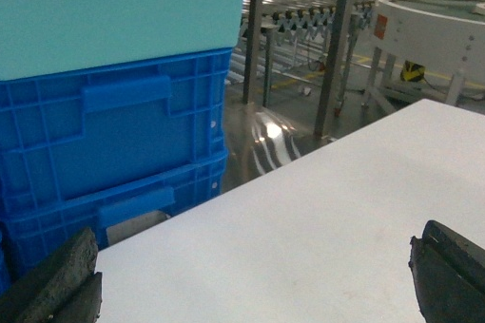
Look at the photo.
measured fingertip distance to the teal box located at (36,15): 34.6 centimeters
